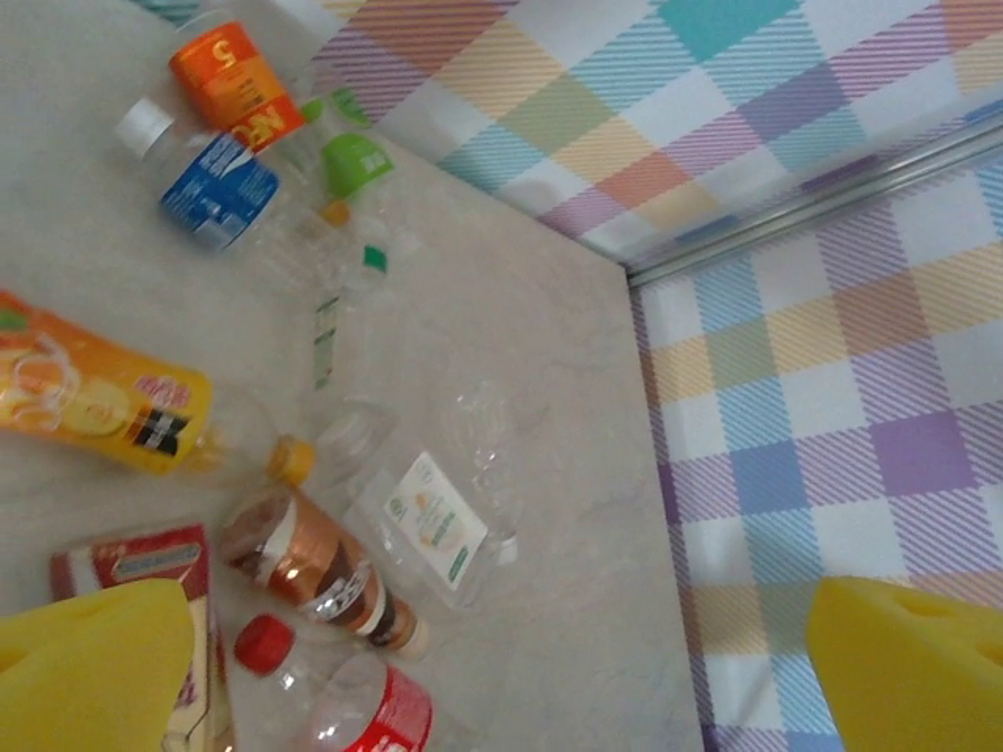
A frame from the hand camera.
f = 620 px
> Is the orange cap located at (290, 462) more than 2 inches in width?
No
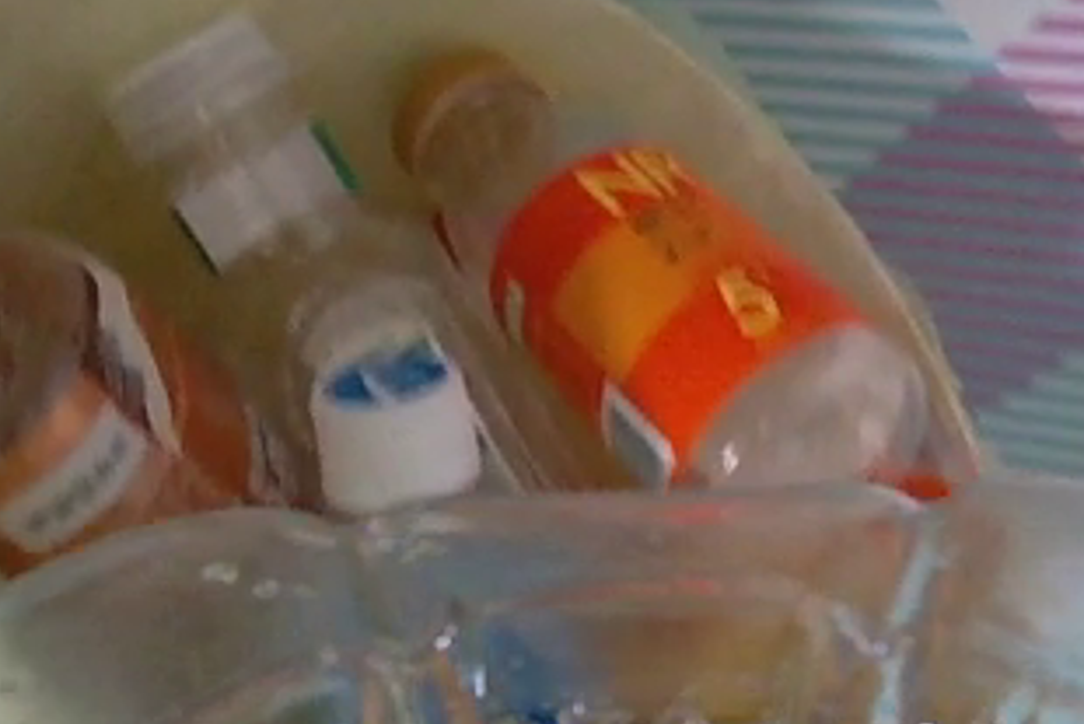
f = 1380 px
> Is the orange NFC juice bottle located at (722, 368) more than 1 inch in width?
Yes
